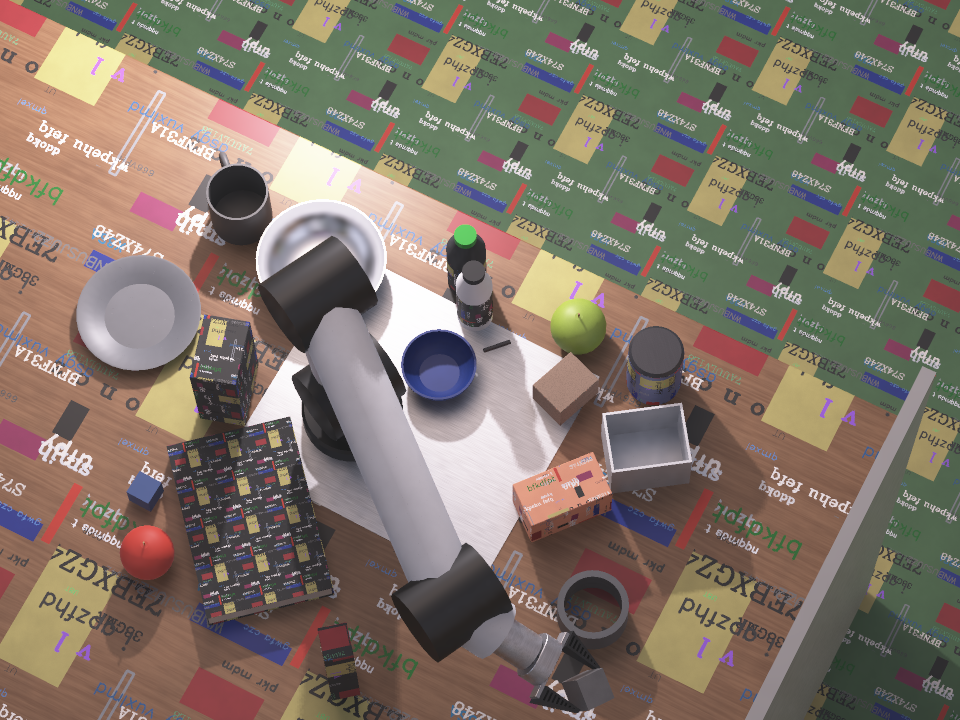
1. I want to know how far the bottle near (474, 297) is from the point at (606, 272). (in metres) Answer in JSON.
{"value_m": 0.99}
2. the depth at the point at (661, 26), in metres? Answer in JSON.
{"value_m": 5.54}
3. I need to know: is the point at (575, 225) nearer the camera than the point at (393, 480) is? Answer in JSON.
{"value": false}
4. For this image, determine the depth of the box near (224, 370). (in metres) Answer in JSON.
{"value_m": 4.34}
5. Which one is more in the foreground, the point at (606, 272) or the bin near (646, 448)? Answer in JSON.
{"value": "bin near (646, 448)"}
6. What is the distance between the camera and the bottle near (474, 297), in metres? Answer in JSON.
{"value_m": 4.41}
